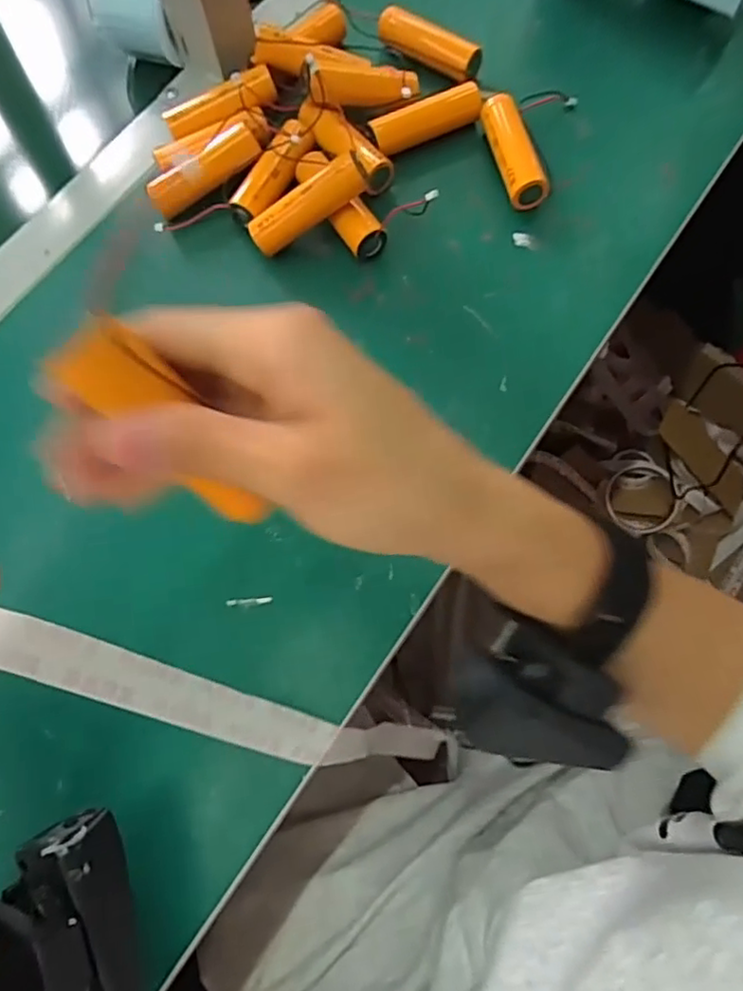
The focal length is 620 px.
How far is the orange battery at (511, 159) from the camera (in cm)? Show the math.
Endpoints: (492, 94), (536, 208)
Physical size ≈ 7.4 cm
Apparent size = √((536 − 492)² + (208 − 94)²) = 122 px
Distance = focal length × physical size / apparent size = 620 × 7.4 / 122 = 37.6 cm
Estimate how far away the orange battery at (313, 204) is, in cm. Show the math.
Endpoints: (256, 245), (361, 165)
Physical size ≈ 7.4 cm
Apparent size = √((361 − 256)² + (245 − 165)²) = 132 px
Distance = focal length × physical size / apparent size = 620 × 7.4 / 132 = 34.8 cm
